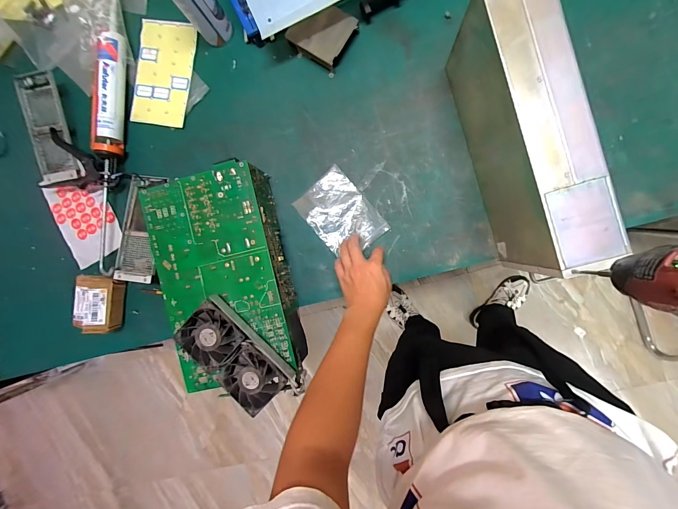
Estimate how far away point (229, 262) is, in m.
0.548
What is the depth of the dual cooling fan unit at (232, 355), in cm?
53.1
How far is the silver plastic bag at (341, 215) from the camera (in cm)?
63.5
